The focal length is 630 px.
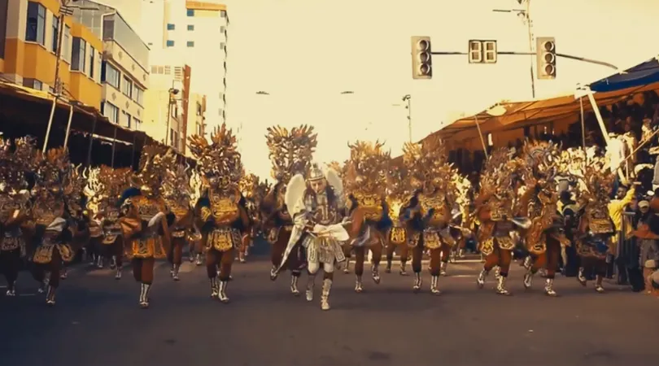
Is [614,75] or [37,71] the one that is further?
[37,71]

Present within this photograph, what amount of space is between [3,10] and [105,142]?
292 inches

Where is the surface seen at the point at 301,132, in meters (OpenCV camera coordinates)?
(-0.54, -0.97, 12.26)

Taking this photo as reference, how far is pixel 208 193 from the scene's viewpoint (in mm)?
11398

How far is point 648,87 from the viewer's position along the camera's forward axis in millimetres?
15500

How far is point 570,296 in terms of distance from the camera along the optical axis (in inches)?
461

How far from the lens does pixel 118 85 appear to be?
4444cm

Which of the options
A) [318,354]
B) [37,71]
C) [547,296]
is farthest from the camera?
[37,71]

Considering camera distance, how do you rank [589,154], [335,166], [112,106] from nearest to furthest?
1. [589,154]
2. [335,166]
3. [112,106]

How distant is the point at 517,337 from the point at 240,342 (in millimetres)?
3471

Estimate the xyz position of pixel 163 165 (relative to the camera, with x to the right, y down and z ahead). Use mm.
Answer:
(-2988, -316, 11430)

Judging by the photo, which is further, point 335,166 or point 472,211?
point 335,166

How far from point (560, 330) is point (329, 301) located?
4.02m

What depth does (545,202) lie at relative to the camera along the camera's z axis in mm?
12195

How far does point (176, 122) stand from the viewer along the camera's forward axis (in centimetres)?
6825

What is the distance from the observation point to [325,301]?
33.4ft

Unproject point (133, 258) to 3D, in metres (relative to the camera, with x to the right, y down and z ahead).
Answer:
(-3.24, 1.24, 10.43)

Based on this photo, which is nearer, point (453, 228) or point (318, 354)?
point (318, 354)

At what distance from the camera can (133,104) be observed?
163 feet

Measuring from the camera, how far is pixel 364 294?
12.0m

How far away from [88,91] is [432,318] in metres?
31.8

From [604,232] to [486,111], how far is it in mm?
8860

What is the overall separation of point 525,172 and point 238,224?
585 cm
